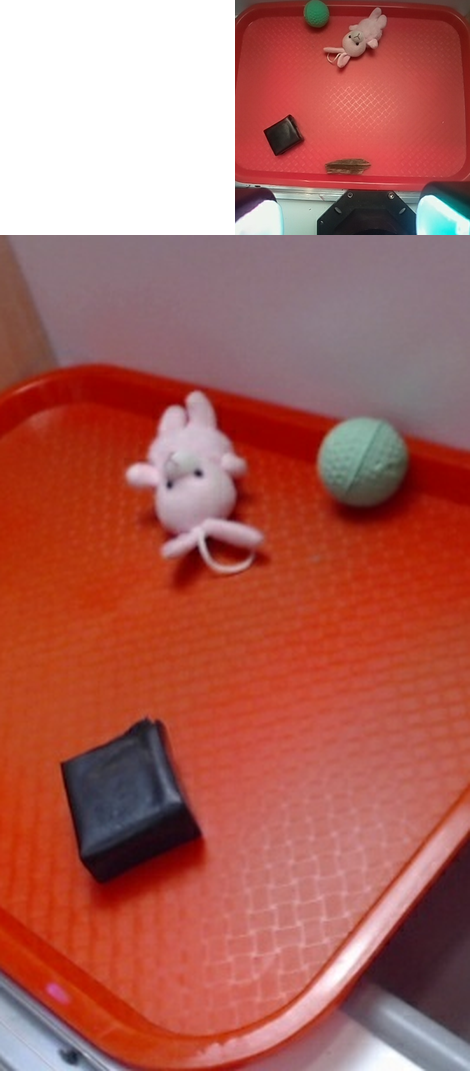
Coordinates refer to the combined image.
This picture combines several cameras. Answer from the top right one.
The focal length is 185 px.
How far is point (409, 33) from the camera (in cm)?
30.7
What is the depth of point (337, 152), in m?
0.29
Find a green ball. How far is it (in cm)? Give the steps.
Pixel: (316, 12)
Endpoints: (304, 13), (329, 13)
Apparent size = 329 - 304 = 25 px
True size ≈ 4.2 cm
Distance = focal length × true size / apparent size = 185 × 4.2 / 25 = 31.1 cm
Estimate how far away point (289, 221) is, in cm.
28.7
